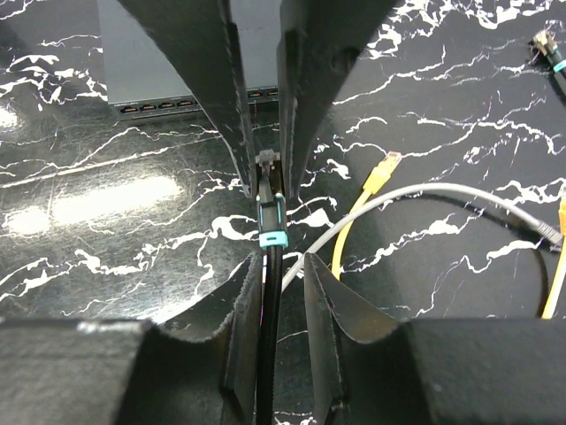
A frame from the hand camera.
Estimate depth: the point at (483, 380). Measure in cm. Just the number.
Answer:
3.1
Work out how far the point at (327, 249) is from the camera's viewpoint. Measure in cm. Just the number.
Answer:
28.1
Where along the depth axis is the point at (397, 43), counting from the camera (cm)? Just the number.
Answer:
33.5
Could you work out the distance between the point at (483, 380) and the point at (327, 249) (cm)? Just the number.
Answer:
25.1
So which is further, the point at (323, 289) or the point at (147, 134)?
Answer:
point at (147, 134)
Estimate how far from the lens the point at (369, 291) is. Measure in cm. Just the number.
Answer:
27.8
